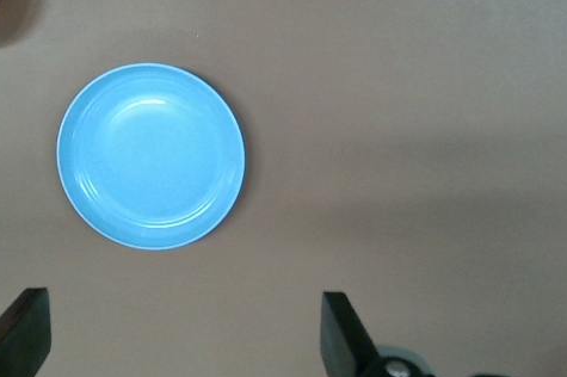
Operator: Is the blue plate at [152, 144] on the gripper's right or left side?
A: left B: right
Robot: A
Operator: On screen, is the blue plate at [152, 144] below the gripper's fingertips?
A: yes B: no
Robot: B
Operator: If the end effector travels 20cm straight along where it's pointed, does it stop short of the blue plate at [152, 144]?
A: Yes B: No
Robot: A
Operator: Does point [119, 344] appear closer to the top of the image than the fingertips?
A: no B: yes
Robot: A
